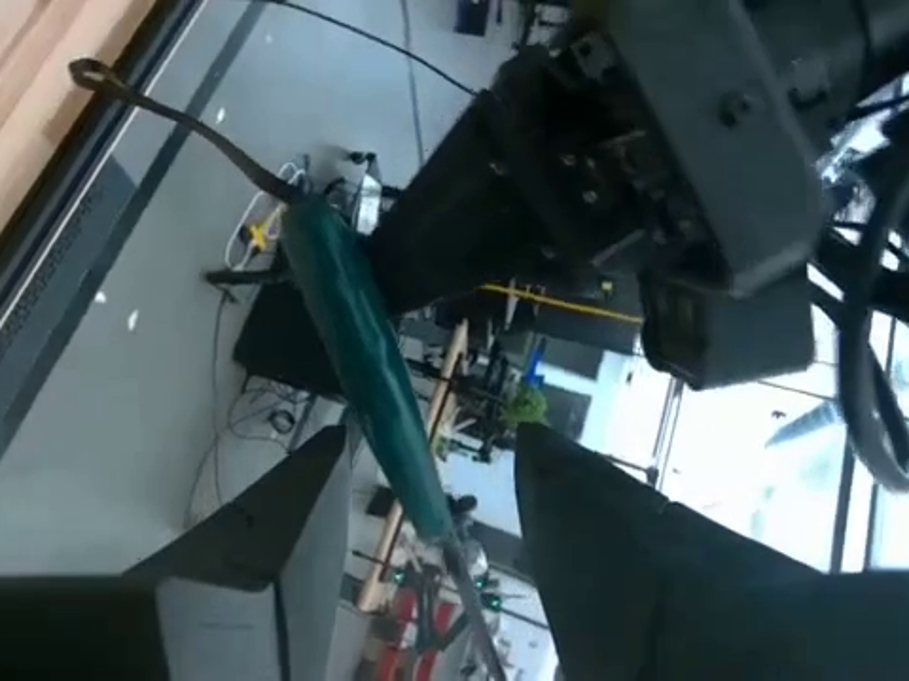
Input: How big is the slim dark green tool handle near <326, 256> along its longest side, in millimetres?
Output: Best guess, 98 mm.
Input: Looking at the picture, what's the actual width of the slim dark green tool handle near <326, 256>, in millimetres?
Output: That'd be about 17 mm.
